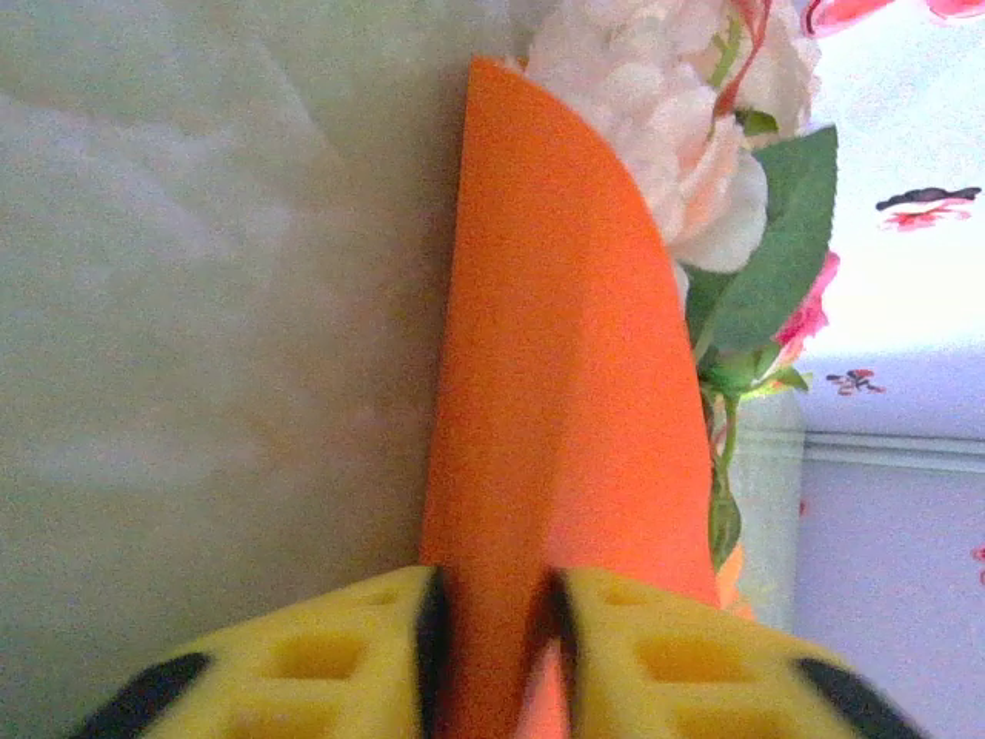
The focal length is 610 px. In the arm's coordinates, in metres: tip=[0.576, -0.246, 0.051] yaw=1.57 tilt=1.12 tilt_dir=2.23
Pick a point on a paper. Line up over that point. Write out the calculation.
Paper: pixel (554, 417)
Going straight down, the gripper lands at: (499, 558)
Error right in the image ≈ 0.006 m
Error up in the image ≈ 0.022 m
Image right, in the arm's axes = (cos(yaw), sin(yaw)) = (cos(1.57), sin(1.57)) = (0.001, 1.000)
Image up, in the arm's axes = (-sin(yaw), cos(yaw)) = (-1.000, 0.001)
Move = error right × image right + error up × image up = 0.006 × (0.001, 1.000) + 0.022 × (-1.000, 0.001) = (-0.022, 0.006) m
Goal = tip + move = (0.576, -0.246) + (-0.022, 0.006) = (0.554, -0.240) m
Length of the move = √((-0.022)² + 0.006²) = 0.023 m
Lined up before moving (within 0.02 m)? 0.023 ≥ 0.02, so no
